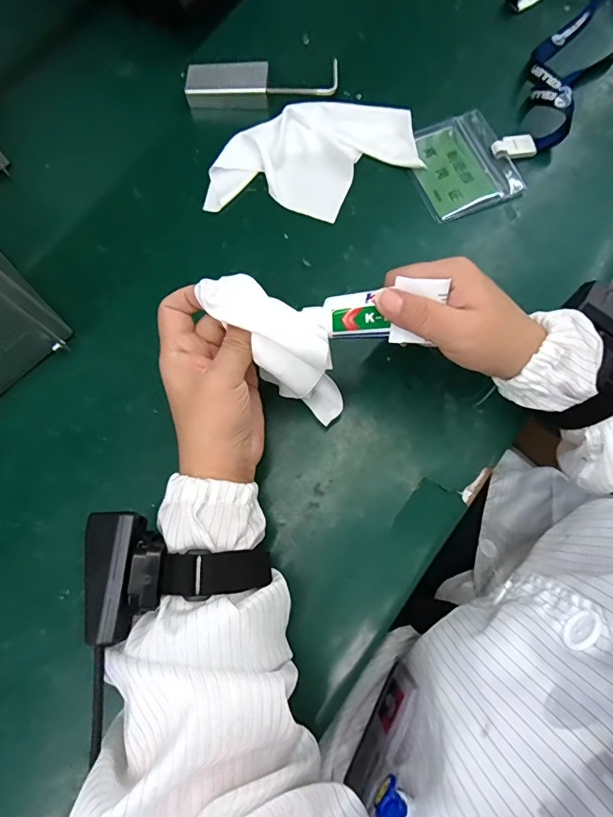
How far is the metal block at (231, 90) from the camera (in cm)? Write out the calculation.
Edges: (184, 90), (267, 90)
Physical span ≈ 7.9 cm
Apparent span = 267 - 184 = 83 px
Focal length ≈ 460 px
Distance = focal length * physical span / apparent span = 460 * 7.9 / 83 = 43.8 cm
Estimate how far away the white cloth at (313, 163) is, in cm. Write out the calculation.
Edges: (223, 148), (423, 166)
Physical span ≈ 18.1 cm
Apparent span = sqrt((423 - 223)^2 + (166 - 148)^2) = 201 px
Distance = focal length * physical span / apparent span = 460 * 18.1 / 201 = 41.4 cm
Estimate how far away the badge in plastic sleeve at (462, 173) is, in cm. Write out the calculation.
Edges: (423, 199), (514, 163)
Physical span ≈ 8.8 cm
Apparent span = sqrt((514 - 423)^2 + (199 - 163)^2) = 98 px
Distance = focal length * physical span / apparent span = 460 * 8.8 / 98 = 41.3 cm
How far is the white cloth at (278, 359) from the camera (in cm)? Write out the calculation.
Edges: (203, 279), (329, 425)
Physical span ≈ 13.1 cm
Apparent span = sqrt((329 - 203)^2 + (425 - 279)^2) = 193 px
Distance = focal length * physical span / apparent span = 460 * 13.1 / 193 = 31.2 cm
